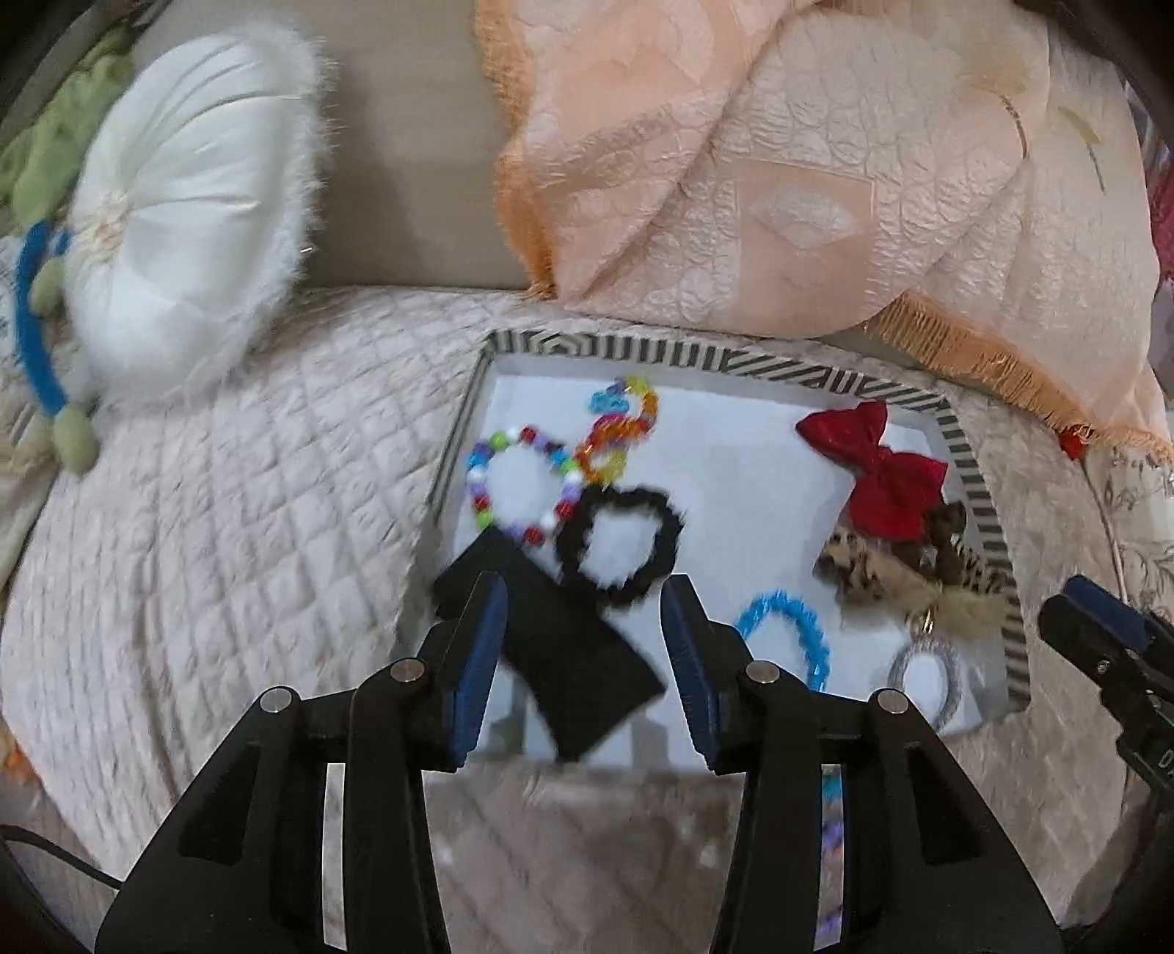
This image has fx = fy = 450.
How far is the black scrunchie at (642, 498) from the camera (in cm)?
21.0
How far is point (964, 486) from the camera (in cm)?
22.4
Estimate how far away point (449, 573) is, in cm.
18.6
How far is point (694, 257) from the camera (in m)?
0.29
